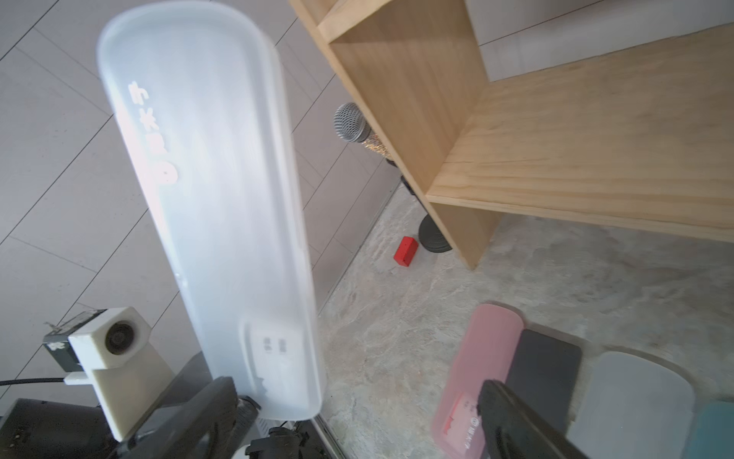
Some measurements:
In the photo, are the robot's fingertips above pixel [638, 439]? Yes.
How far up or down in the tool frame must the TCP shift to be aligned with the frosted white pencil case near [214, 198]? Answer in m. The gripper should go 0.052 metres up.
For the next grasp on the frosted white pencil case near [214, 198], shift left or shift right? Left, as far as I can tell.
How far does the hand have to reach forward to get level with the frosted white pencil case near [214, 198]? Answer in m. Around 0.050 metres to go.
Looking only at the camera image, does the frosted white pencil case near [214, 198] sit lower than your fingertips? No.
